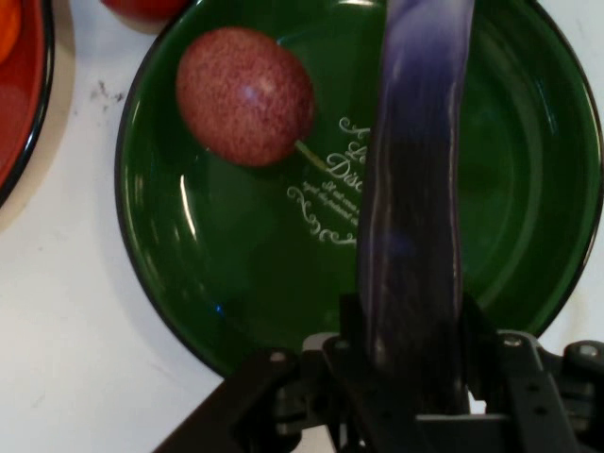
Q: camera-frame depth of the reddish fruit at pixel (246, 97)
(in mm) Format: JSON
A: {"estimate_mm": 251}
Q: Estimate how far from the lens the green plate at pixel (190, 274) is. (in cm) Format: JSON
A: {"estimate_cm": 30.1}
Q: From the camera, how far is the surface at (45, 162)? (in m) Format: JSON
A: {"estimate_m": 0.318}
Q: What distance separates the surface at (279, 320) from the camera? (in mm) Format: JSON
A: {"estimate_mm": 299}
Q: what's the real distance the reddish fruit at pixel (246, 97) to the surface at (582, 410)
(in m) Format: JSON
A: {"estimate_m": 0.178}
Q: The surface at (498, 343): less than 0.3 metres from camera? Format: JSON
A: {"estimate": true}
